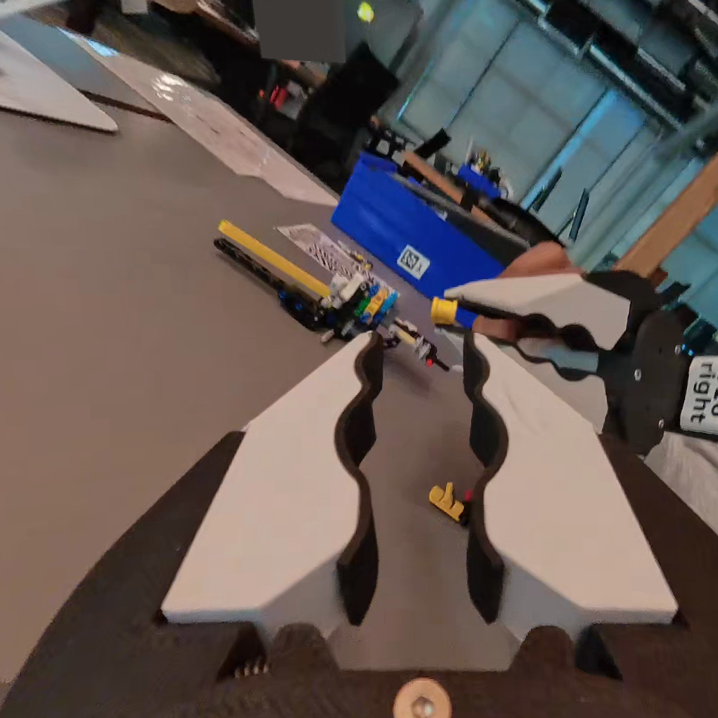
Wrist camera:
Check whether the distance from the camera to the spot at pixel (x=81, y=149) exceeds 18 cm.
yes

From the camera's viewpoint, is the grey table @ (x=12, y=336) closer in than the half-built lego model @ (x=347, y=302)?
yes

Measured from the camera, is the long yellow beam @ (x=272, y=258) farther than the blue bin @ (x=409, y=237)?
no

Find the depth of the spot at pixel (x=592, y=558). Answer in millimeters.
65 mm

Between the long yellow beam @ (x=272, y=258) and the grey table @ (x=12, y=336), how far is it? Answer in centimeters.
21.3 cm

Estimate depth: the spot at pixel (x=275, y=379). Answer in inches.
12.8 in

